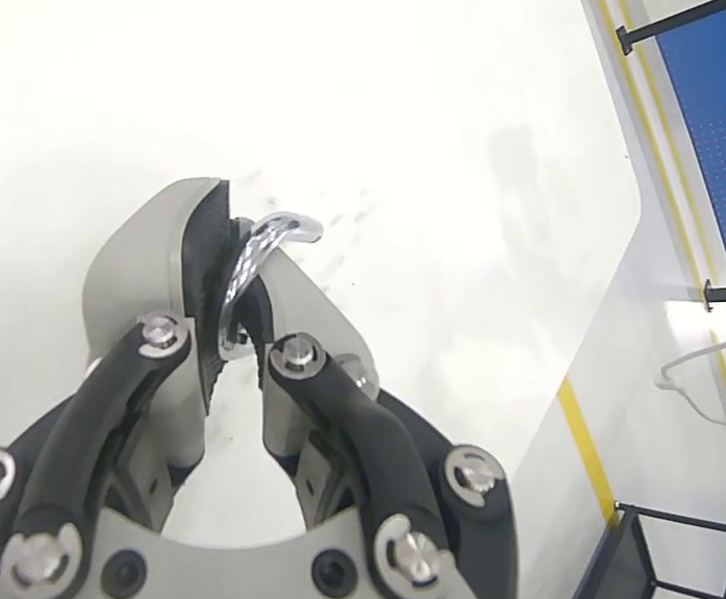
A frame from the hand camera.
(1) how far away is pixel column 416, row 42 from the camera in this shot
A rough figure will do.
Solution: 0.3 m.
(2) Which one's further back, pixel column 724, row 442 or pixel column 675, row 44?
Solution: Pixel column 724, row 442.
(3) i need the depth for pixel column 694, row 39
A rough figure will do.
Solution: 2.6 m.
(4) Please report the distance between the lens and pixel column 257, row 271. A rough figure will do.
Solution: 0.1 m.
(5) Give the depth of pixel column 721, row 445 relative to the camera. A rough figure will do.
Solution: 3.5 m.
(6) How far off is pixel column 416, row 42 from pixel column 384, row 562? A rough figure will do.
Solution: 0.3 m.
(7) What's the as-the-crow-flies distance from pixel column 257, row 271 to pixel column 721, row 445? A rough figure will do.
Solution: 4.1 m.
